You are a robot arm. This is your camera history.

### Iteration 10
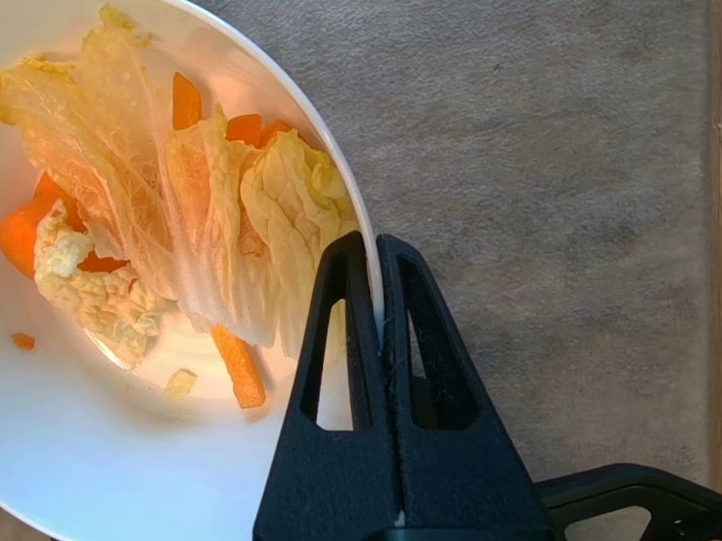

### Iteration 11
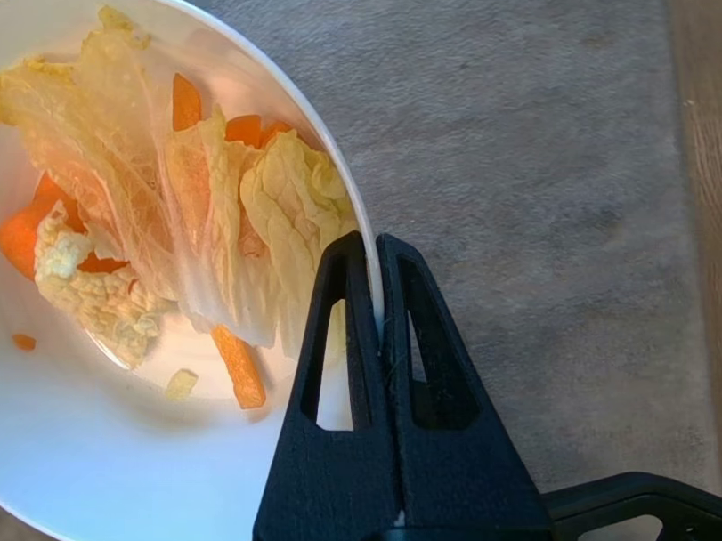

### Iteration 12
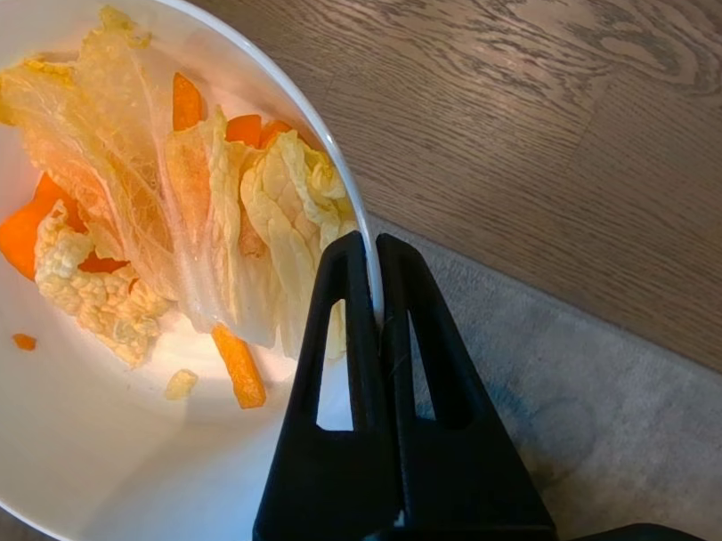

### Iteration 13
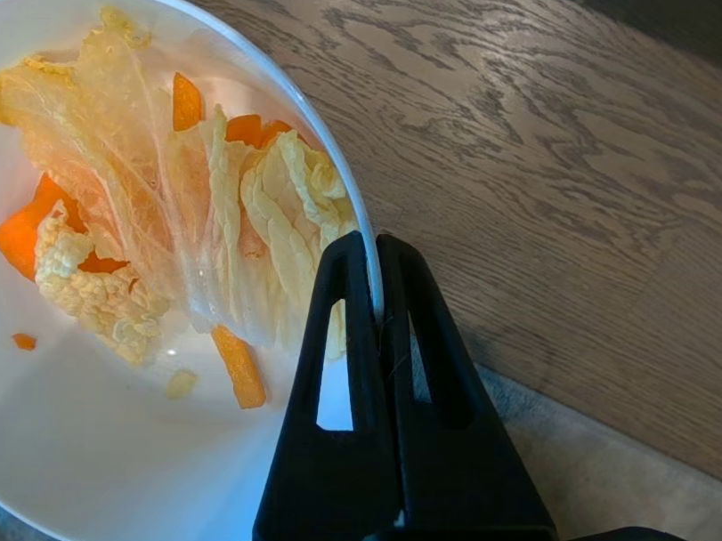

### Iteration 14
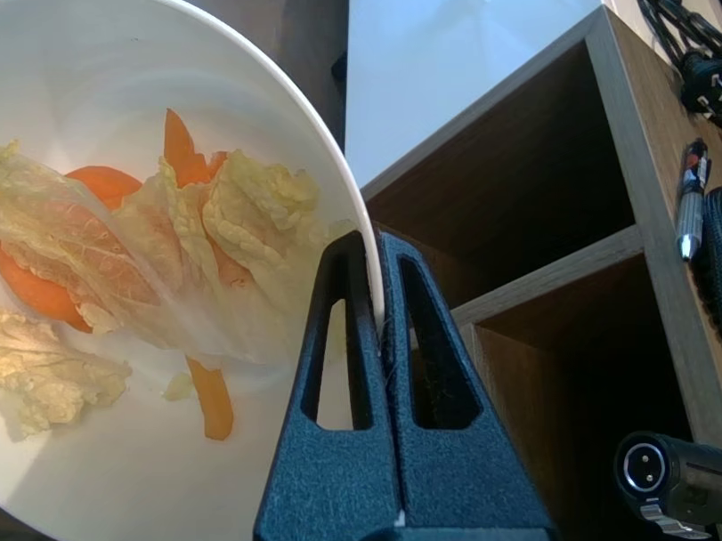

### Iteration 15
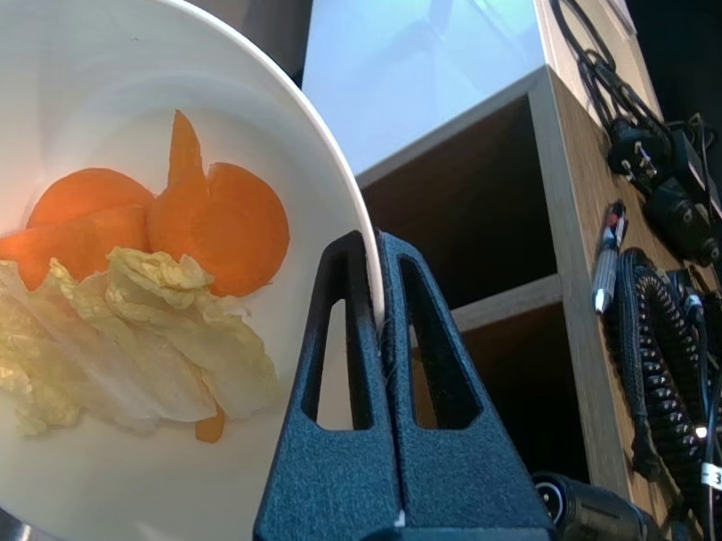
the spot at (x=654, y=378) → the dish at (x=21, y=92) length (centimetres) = 31.2
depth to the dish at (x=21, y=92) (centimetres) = 12.7
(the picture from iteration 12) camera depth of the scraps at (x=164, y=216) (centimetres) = 13.2
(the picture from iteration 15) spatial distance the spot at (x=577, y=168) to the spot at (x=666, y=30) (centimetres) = 70.4
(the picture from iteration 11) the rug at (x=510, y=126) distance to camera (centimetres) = 69.3
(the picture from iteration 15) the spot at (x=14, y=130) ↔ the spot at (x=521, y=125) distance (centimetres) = 40.6
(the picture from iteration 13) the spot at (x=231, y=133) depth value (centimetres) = 13.8
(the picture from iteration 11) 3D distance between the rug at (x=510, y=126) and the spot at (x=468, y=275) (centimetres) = 18.9
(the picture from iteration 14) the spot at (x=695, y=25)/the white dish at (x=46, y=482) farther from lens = spot at (x=695, y=25)
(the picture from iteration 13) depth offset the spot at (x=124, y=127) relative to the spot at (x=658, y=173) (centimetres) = -54.2
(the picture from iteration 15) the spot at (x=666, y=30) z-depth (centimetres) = 92.6
